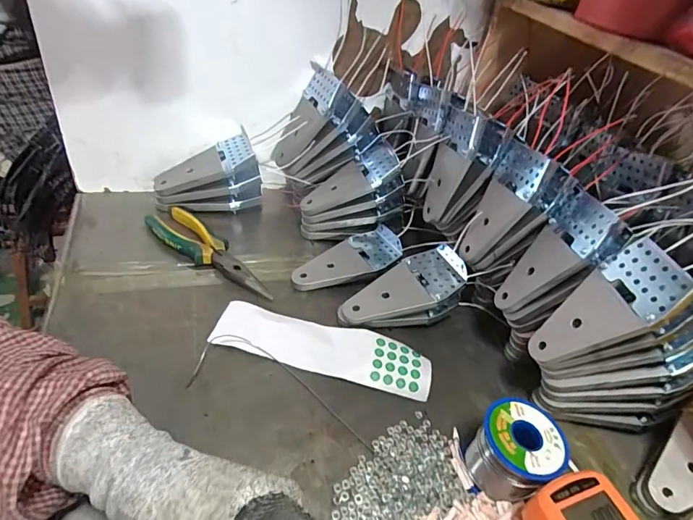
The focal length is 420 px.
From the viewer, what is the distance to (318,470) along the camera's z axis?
0.34 metres

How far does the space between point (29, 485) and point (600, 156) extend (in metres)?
0.59

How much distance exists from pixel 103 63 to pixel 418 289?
0.44 metres

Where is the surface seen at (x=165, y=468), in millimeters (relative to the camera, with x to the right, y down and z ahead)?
(-91, 105, 212)

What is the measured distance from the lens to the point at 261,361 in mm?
406

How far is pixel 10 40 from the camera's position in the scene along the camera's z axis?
0.86 meters

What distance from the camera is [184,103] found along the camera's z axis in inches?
20.79

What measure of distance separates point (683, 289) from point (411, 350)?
0.23m

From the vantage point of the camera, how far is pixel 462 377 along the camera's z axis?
43.8 cm

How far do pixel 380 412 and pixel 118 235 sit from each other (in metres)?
0.37

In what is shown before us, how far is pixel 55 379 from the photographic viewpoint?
0.24m

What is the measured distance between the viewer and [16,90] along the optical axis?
904mm

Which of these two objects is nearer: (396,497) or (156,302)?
(396,497)

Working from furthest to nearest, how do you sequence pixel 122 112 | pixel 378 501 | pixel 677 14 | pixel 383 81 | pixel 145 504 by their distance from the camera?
pixel 383 81
pixel 122 112
pixel 677 14
pixel 378 501
pixel 145 504

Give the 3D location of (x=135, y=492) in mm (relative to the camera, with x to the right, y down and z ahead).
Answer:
(-103, 113, 204)

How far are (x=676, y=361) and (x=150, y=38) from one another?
24.55 inches

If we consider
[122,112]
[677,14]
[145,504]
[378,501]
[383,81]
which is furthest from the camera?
[383,81]

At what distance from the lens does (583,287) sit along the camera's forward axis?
0.38 metres

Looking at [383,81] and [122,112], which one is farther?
[383,81]

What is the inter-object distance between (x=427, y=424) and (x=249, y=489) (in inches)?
8.58

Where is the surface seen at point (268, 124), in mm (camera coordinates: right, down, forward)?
(-107, -185, 576)

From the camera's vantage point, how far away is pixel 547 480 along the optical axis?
1.009ft

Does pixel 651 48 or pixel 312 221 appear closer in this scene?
pixel 651 48
